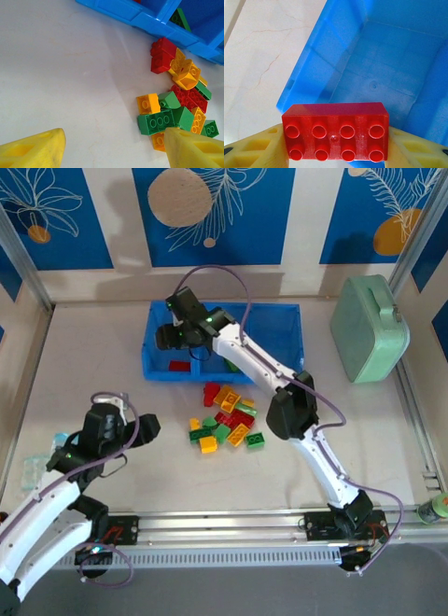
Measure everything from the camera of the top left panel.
The picture puts pixel [139, 37] at a depth of two hundred eighty-five millimetres.
Out of pixel [81, 126] and the green brick located at [179, 19], closest to the camera is pixel [81, 126].
Ranking pixel [13, 135] and pixel [180, 12] by depth, the farther comes out as pixel [180, 12].
For pixel [183, 41] versus pixel [109, 121], closer to the camera is pixel [109, 121].
Looking through the camera, pixel [152, 117] is about two hundred thirty-one millimetres away.
The green brick located at [179, 19] and pixel [152, 117] are two hundred forty-seven millimetres apart.
